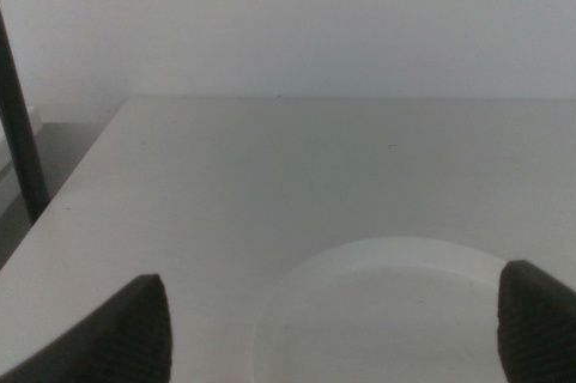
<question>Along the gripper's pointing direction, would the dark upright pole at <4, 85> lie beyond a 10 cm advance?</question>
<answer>yes</answer>
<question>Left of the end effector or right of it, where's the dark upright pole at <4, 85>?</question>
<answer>left</answer>
